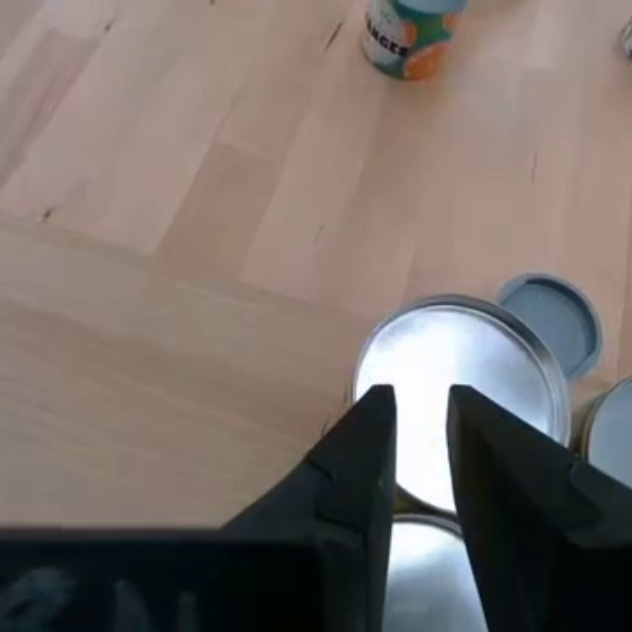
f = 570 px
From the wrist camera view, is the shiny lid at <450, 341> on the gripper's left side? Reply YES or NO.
NO.

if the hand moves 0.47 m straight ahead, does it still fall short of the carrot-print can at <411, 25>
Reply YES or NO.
NO.

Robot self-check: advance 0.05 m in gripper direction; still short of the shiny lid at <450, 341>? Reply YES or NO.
YES.

